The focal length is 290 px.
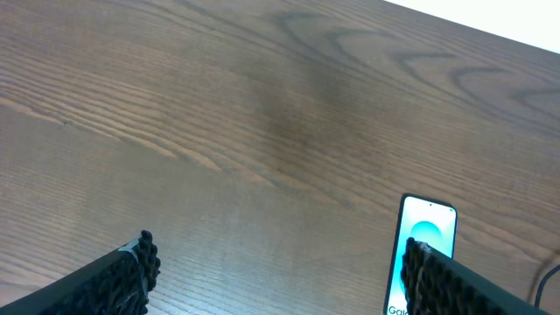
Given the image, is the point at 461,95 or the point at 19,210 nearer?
the point at 19,210

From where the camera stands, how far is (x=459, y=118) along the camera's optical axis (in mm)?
426

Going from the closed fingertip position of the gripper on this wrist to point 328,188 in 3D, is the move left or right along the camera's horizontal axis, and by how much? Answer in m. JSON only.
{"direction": "right", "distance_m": 0.062}

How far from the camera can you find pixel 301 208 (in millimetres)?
369

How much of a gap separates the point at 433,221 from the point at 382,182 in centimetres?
8.1

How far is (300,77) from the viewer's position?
419mm

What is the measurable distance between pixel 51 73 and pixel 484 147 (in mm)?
626

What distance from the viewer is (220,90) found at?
0.402 m

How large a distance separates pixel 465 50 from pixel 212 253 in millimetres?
497

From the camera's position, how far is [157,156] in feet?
1.215

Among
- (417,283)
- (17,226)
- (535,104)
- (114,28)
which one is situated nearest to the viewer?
(417,283)

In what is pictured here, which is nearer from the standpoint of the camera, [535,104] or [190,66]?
[190,66]

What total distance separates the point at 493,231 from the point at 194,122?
1.423ft

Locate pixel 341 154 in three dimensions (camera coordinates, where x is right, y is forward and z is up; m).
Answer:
(0.082, 0.394, 0.005)

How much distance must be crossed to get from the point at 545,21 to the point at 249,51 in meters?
0.453

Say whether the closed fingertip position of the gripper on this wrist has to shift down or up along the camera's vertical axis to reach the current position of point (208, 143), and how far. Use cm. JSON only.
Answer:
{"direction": "up", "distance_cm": 5.2}

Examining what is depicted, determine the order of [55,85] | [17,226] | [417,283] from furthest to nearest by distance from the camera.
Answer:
[55,85] → [17,226] → [417,283]

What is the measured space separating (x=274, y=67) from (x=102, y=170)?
27.0 centimetres

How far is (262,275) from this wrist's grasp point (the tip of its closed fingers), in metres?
0.273

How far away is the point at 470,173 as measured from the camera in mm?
404

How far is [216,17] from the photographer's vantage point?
434 millimetres

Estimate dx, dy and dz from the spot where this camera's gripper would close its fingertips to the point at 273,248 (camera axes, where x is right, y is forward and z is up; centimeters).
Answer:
(-1.0, 25.9, -7.9)

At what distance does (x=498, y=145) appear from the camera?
0.420 metres

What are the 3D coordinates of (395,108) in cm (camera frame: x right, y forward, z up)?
(16.7, 42.0, 7.2)

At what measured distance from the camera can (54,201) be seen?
1.131 ft

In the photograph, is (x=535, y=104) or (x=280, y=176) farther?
(x=535, y=104)

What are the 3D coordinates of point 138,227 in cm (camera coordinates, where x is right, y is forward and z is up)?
(-17.6, 34.6, -8.6)
